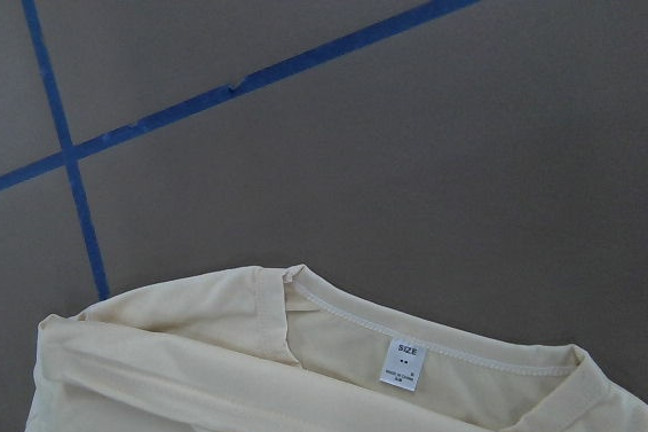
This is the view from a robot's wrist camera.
[request] is the label narrow enough for a gripper opening of 0.3 inches?
[reply] Nope
[request] From the camera's view, to reach the label, which way must the shirt at 250,407 travel horizontally?
[reply] Right
